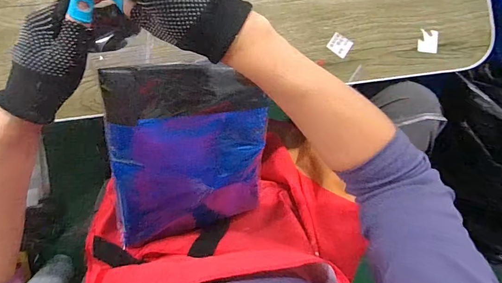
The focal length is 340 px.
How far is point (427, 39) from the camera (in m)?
0.493
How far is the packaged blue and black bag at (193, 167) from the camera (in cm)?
41.6
